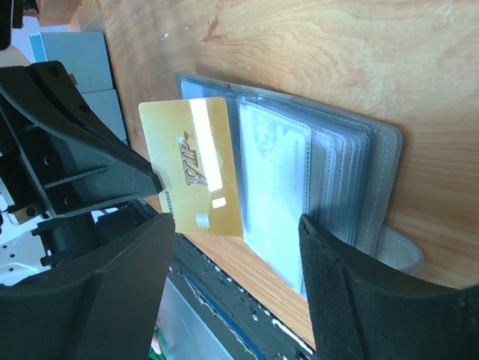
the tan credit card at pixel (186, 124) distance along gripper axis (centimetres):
5
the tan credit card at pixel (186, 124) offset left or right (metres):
left by 0.03
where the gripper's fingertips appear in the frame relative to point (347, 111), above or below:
below
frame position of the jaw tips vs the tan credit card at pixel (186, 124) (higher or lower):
lower
